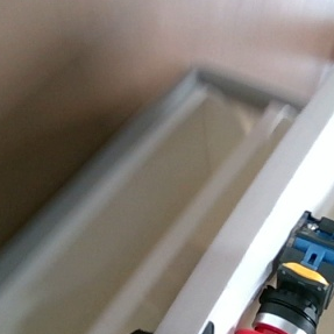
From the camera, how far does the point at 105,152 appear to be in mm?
314

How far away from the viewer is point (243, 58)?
1.412 feet

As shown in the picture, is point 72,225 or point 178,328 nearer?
point 178,328

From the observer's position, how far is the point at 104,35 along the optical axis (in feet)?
0.88

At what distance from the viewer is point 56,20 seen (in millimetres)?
235

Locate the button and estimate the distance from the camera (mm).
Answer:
(293, 303), 179 mm

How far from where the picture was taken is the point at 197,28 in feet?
1.12

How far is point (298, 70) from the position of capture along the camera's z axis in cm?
57.8

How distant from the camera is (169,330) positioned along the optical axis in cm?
13.5

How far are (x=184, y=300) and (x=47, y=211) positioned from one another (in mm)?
172

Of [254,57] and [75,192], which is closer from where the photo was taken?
[75,192]

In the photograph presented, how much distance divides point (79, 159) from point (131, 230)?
0.189ft

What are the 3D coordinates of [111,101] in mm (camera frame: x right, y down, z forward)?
(-36, -42, 298)

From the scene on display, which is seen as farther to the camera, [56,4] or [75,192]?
[75,192]

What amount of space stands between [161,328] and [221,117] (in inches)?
8.81

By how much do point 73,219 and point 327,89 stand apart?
6.83 inches

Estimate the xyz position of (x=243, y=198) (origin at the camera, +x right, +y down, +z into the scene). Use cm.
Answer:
(2.8, 1.1, 16.1)

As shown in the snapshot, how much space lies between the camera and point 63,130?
274 millimetres
